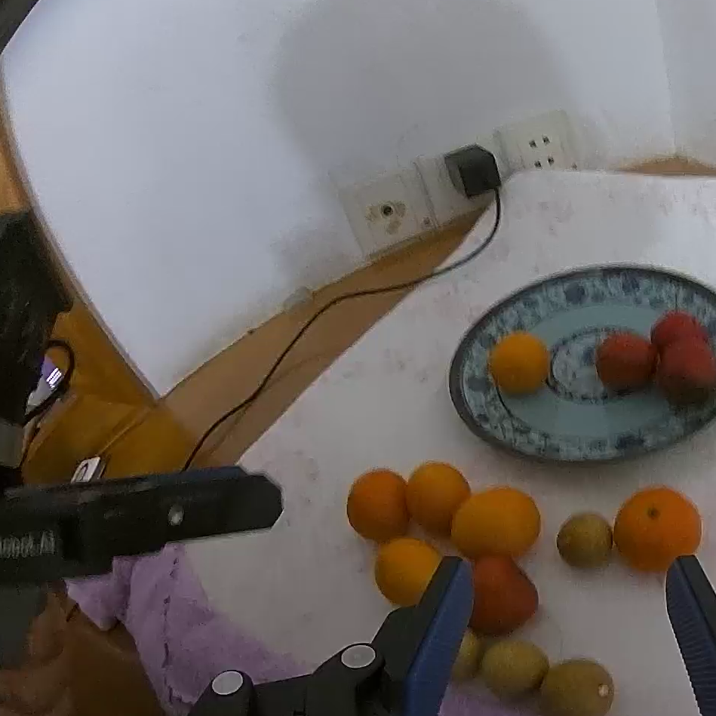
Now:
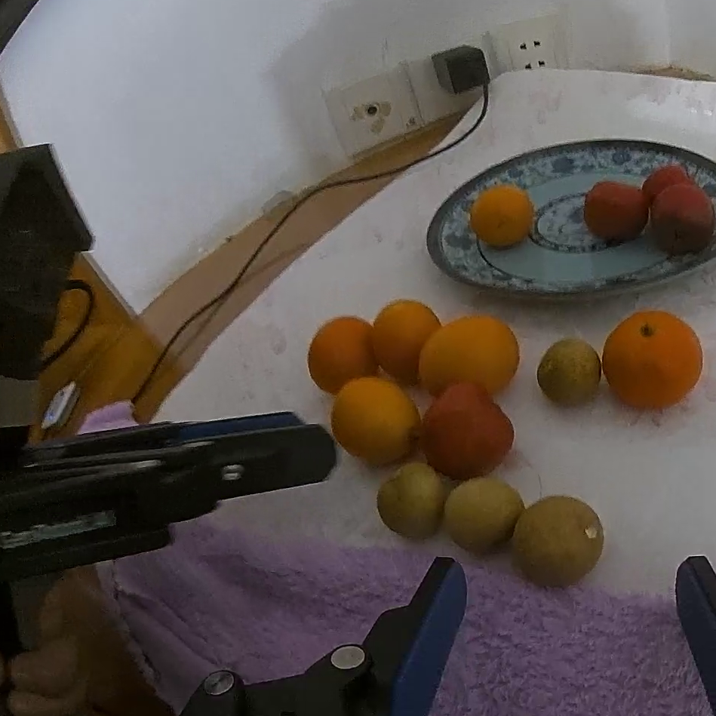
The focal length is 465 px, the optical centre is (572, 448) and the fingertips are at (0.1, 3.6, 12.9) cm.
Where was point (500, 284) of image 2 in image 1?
[520, 440]
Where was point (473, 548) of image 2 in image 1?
[505, 694]
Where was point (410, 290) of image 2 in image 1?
[437, 440]
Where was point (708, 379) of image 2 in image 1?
[706, 542]
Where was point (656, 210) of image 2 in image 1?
[663, 365]
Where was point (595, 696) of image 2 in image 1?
out of view
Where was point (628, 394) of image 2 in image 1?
[636, 561]
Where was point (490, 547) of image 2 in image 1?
[520, 693]
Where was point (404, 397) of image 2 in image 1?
[436, 553]
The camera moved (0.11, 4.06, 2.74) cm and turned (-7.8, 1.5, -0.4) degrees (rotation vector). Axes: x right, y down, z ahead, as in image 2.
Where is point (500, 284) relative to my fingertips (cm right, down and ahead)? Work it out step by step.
Same point in image 1: (520, 440)
Lens distortion: too large to triangulate
Depth by eye ≈ 20.5 cm
Right of the camera ≈ -3.3 cm
Down from the camera ≈ -7.6 cm
From the fingertips = (right, down, depth) - fingertips = (-3.3, -7.6, 20.5) - (0.1, 3.6, 12.9) = (-3.4, -11.2, 7.6) cm
Would the fingertips close on that exact spot? no
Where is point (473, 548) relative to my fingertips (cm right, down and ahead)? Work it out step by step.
Same point in image 1: (505, 694)
Lens distortion: too large to triangulate
Depth by eye ≈ 13.9 cm
Right of the camera ≈ -3.1 cm
Down from the camera ≈ 3.1 cm
From the fingertips = (right, down, depth) - fingertips = (-3.1, 3.1, 13.9) - (0.1, 3.6, 12.9) = (-3.2, -0.5, 1.0) cm
Would the fingertips close on that exact spot? maybe
